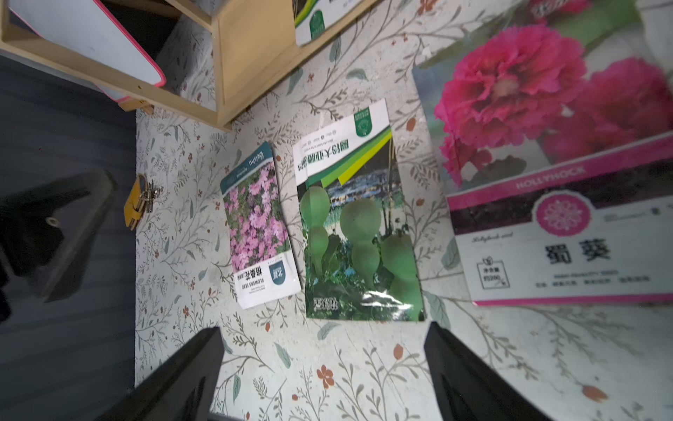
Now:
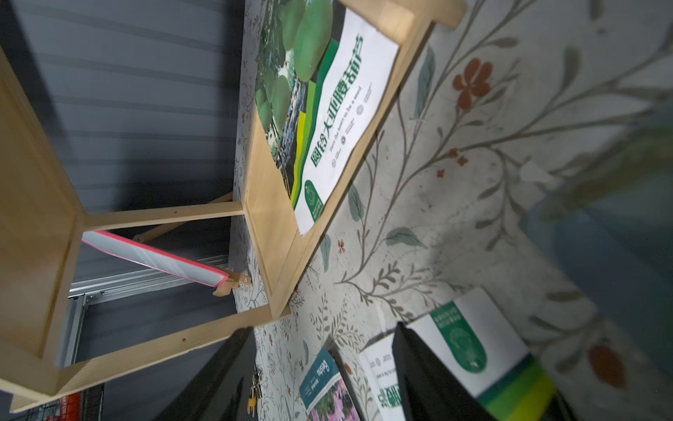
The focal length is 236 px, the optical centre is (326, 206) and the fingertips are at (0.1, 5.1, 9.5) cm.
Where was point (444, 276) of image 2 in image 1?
[369, 95]
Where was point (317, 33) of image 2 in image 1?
out of view
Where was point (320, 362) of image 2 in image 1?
[256, 155]
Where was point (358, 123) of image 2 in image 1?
out of view
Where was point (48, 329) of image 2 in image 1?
out of view
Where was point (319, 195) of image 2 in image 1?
[324, 22]
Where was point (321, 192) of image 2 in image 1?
[325, 21]
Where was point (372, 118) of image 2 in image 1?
out of view
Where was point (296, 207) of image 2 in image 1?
[298, 26]
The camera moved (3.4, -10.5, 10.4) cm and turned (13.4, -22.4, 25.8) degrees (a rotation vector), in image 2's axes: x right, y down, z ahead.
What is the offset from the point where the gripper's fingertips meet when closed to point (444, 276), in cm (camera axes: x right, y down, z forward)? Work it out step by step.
In image 1: (369, 95)
Lens distortion: small, but non-square pixels can throw off triangulation
Depth ≈ 11.1 cm
Right of the camera ≈ 5.6 cm
Down from the camera ≈ 3.1 cm
From the fingertips = (right, down, depth) − fingertips = (5.6, 3.1, 11.1) − (0.1, 5.1, 9.5) = (5.5, -2.0, 1.6) cm
If I closed now, would that point be between the fingertips? no
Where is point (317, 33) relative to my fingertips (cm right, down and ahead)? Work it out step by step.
In image 1: out of view, so can't triangulate
Depth ≈ 14.3 cm
Right of the camera ≈ -0.5 cm
Down from the camera ≈ -9.8 cm
From the fingertips = (right, down, depth) − fingertips = (-0.5, -9.8, 14.3) − (0.1, 5.1, 9.5) = (-0.6, -14.9, 4.8) cm
If I closed now, would that point be between the fingertips? no
